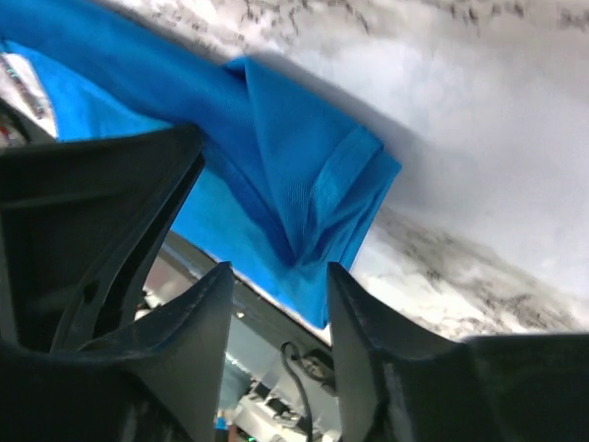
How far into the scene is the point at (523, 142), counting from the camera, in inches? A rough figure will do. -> The depth is 4 in.
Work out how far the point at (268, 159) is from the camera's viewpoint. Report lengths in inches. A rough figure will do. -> Maybe 5 in.
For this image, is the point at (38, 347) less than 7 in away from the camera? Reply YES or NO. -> YES
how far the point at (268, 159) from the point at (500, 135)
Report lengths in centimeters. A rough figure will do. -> Roughly 6 cm in a straight line.
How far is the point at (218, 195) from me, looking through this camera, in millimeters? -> 222 mm, roughly.
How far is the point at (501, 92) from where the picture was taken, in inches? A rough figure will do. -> Roughly 4 in from the viewpoint.
